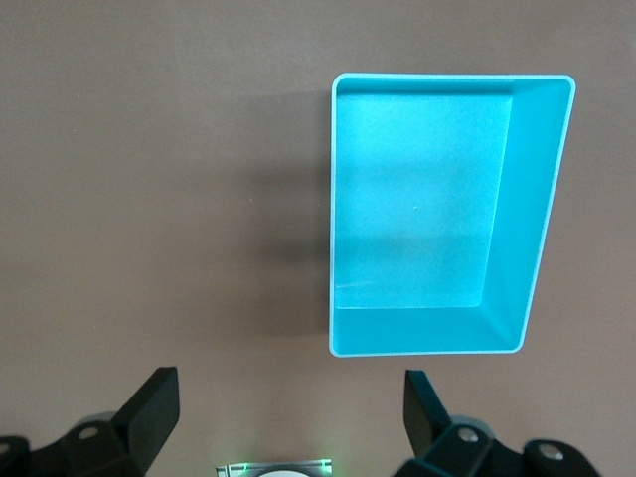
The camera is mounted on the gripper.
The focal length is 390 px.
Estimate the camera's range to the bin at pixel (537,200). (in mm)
430
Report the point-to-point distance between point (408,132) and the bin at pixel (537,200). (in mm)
169
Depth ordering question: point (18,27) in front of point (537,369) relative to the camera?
Yes
